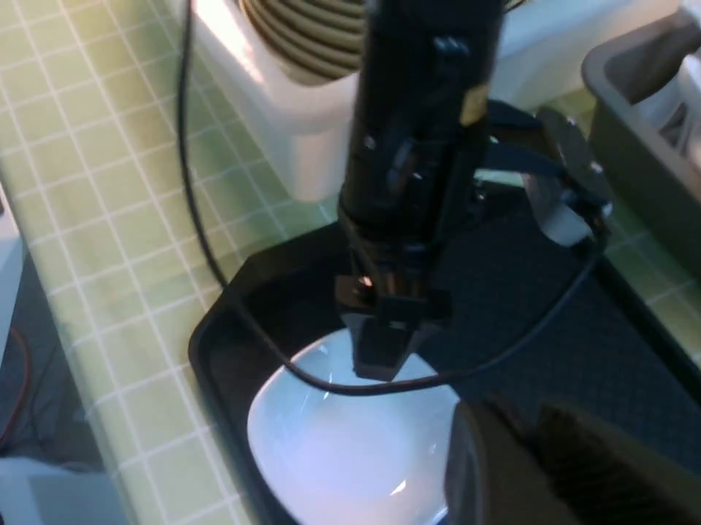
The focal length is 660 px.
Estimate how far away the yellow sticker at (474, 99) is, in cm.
27.1
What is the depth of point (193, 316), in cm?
47.6
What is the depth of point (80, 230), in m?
0.512
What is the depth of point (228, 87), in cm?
53.6
